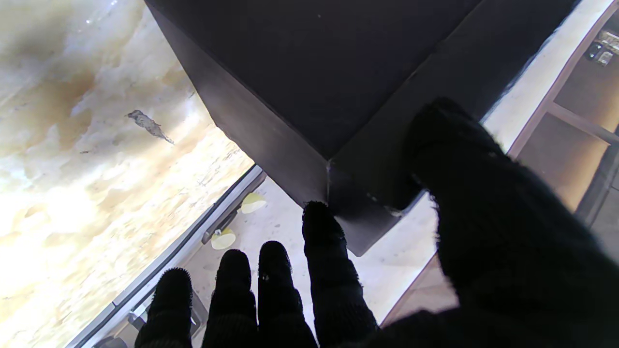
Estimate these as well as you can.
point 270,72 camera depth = 10.7 cm
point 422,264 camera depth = 40.8 cm
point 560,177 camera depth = 47.0 cm
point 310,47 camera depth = 10.8 cm
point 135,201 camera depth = 25.1 cm
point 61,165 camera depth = 15.8 cm
